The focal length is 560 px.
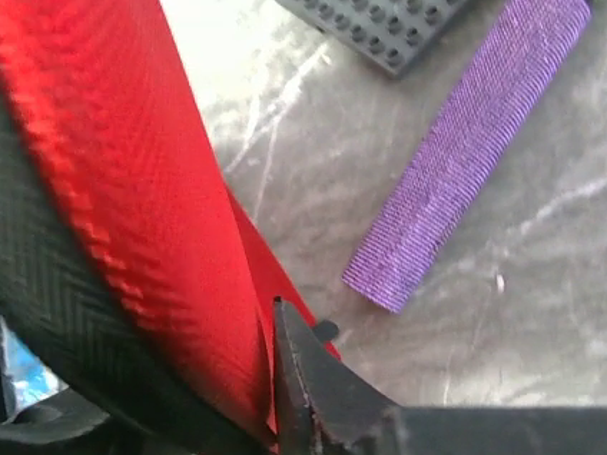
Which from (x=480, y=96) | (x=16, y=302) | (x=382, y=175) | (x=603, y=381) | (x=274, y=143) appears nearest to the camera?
(x=16, y=302)

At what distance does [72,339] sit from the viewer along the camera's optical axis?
0.062m

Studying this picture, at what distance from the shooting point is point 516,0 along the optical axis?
29.8 centimetres

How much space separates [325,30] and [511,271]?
0.201 m

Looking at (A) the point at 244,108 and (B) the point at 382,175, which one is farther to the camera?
(A) the point at 244,108

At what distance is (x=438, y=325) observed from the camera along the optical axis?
0.304 metres

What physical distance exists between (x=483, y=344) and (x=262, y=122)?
20.2 centimetres

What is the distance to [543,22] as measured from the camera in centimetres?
28.8

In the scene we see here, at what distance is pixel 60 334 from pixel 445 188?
251 mm

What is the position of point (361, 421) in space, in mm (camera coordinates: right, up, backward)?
(7, -25, -73)

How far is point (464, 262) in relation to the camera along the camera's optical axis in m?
0.309

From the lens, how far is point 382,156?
1.135 ft

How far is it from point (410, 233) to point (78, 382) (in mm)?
240

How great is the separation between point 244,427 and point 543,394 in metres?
0.224

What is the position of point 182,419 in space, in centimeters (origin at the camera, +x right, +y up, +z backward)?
(-1.8, -2.8, -7.9)

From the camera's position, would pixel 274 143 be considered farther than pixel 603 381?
Yes

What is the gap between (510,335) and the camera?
0.289 metres

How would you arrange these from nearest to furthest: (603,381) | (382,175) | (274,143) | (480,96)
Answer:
(603,381) → (480,96) → (382,175) → (274,143)

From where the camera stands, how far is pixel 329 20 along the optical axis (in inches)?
14.45

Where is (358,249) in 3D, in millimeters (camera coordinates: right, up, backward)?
(29, -12, -306)

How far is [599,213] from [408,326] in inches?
4.32

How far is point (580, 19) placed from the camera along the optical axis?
291 millimetres

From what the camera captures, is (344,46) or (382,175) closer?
(382,175)
